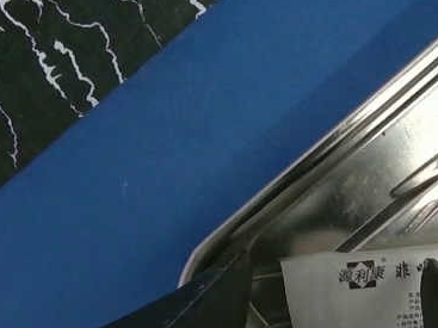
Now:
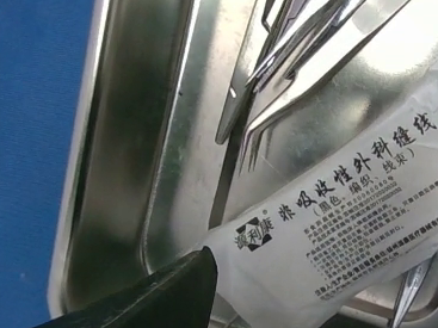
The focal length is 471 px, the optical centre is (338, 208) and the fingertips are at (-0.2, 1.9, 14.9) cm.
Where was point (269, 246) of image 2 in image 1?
[368, 292]
